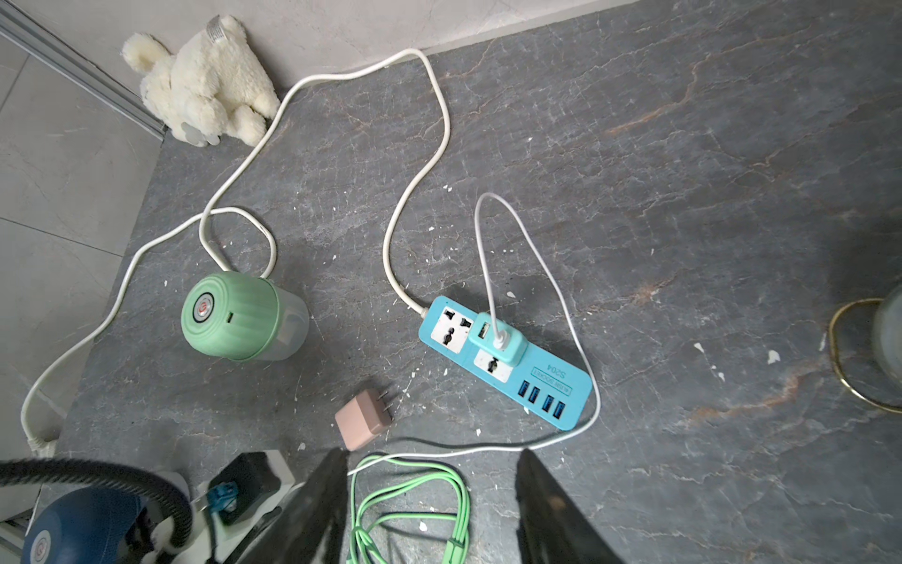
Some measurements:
If the image were mirrored left to right before planning, on which side, left or right, would the mint grinder appear?
(A) left
(B) right
=> B
Seen from the camera, which direction should I sweep my arm to get from the mint grinder over to the power strip: right or left?
(A) right
(B) left
=> A
